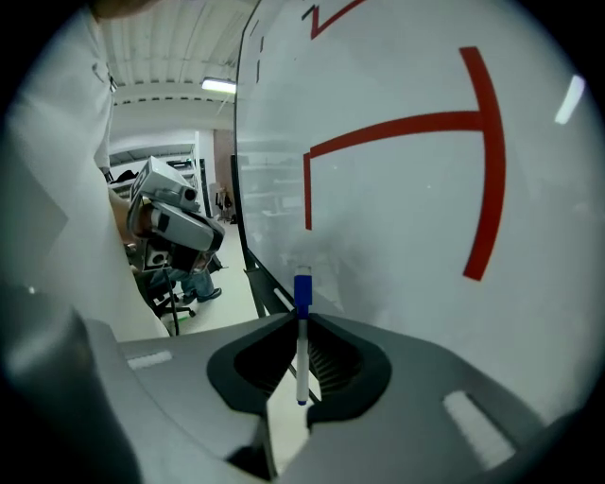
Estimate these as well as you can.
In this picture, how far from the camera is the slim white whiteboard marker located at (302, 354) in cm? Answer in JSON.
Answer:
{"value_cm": 10.2}
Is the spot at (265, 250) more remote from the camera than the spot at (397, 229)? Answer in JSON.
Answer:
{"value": true}
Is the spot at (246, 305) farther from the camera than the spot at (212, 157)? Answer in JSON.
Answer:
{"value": false}
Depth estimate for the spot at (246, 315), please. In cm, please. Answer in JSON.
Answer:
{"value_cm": 111.5}
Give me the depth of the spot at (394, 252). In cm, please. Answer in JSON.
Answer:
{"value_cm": 8.3}
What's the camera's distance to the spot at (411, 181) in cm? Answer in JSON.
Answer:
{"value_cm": 6.4}
